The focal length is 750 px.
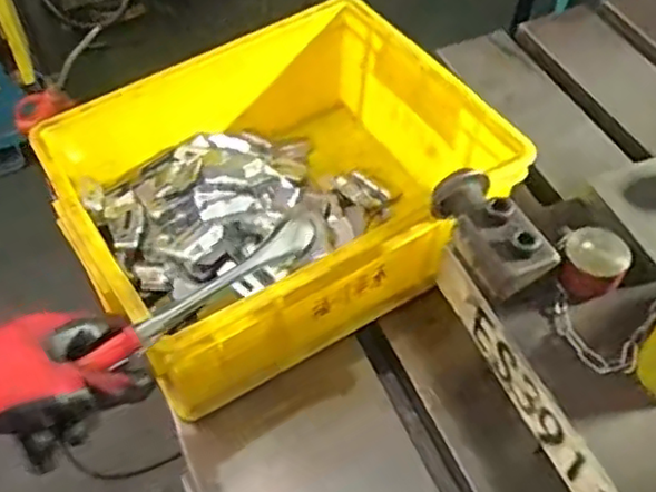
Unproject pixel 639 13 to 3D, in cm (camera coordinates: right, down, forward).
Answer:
(37.5, -28.2, 95.5)

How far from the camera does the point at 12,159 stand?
83.89 inches

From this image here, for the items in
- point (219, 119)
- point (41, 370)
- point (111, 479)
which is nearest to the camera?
point (41, 370)

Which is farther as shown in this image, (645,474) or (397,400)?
(397,400)

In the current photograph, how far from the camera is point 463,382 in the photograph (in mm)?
630

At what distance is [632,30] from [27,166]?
1.78 meters

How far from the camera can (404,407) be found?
2.144ft

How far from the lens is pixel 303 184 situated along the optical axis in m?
0.69

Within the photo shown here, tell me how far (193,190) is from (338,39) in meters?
0.23

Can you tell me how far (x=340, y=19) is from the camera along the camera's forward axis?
0.73 metres

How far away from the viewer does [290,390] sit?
616 mm

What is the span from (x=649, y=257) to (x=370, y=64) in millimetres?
327

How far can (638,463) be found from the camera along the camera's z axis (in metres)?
0.45

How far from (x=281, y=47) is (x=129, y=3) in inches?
81.64

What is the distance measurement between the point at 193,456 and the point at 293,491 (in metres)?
0.08

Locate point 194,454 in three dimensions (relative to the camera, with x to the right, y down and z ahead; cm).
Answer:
(-10.4, 16.1, 57.2)

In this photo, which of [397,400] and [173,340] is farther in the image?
[397,400]

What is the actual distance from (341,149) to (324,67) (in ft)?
0.28

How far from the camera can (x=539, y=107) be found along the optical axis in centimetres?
81.0

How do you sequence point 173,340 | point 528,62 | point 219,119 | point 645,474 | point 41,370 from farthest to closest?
point 528,62 → point 219,119 → point 173,340 → point 645,474 → point 41,370

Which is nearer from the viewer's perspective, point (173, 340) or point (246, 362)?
point (173, 340)

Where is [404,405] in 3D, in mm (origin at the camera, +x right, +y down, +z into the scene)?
(64, 137, 655)

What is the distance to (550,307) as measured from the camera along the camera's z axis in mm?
513
